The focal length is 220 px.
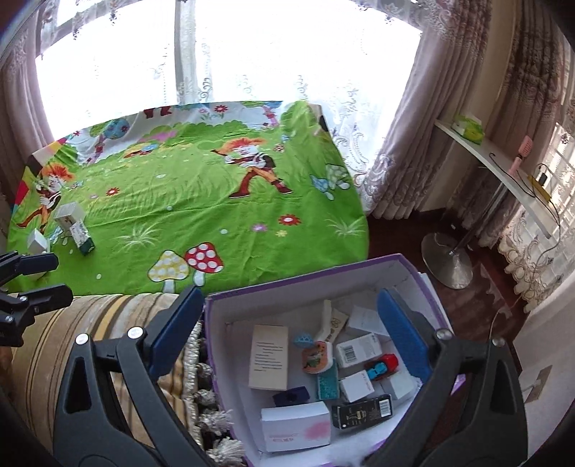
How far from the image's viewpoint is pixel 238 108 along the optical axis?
64.6cm

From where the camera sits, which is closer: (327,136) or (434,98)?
(327,136)

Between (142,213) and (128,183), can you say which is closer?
(142,213)

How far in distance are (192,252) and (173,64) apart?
720 millimetres

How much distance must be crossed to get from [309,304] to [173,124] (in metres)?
0.662

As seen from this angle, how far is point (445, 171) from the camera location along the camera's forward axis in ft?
3.394

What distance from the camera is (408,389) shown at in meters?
0.238

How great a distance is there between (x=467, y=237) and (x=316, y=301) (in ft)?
3.575

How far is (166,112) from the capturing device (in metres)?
0.587

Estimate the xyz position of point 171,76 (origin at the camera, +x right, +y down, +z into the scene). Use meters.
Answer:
(-0.434, -0.536, 0.588)

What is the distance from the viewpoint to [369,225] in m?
1.244

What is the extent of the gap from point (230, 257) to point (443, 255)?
1288 millimetres

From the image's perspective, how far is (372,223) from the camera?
1.255m

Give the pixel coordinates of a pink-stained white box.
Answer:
(296, 426)

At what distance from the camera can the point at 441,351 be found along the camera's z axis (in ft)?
0.177

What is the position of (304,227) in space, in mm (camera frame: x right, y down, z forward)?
(21, 6, 356)

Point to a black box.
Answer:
[363, 411]

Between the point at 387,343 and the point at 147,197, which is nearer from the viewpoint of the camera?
the point at 387,343

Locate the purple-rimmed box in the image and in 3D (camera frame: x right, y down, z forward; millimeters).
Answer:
[409,266], at (187, 68, 309)

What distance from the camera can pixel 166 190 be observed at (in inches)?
15.23

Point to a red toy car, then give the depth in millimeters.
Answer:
[382,365], 271 millimeters
